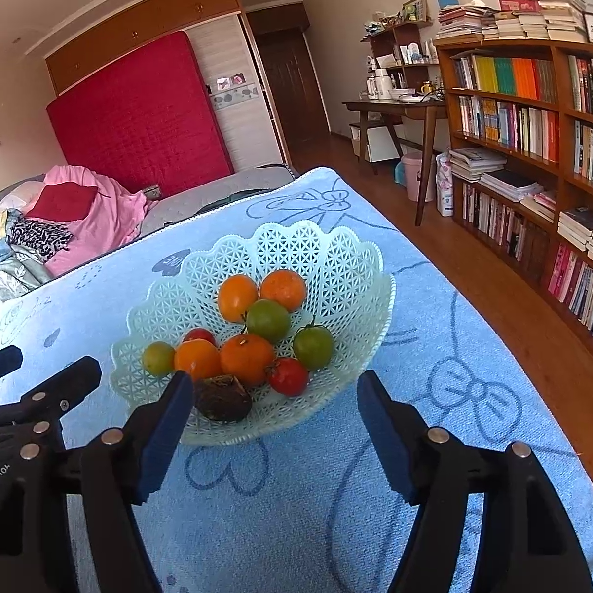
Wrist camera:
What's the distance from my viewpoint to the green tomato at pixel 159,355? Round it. The green tomato at pixel 159,355 sits about 0.22 m away.
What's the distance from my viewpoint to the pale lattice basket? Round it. The pale lattice basket sits about 0.23 m away.
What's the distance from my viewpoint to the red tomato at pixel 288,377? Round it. The red tomato at pixel 288,377 sits about 0.19 m away.
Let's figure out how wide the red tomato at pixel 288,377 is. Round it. I'd say 0.03 m.
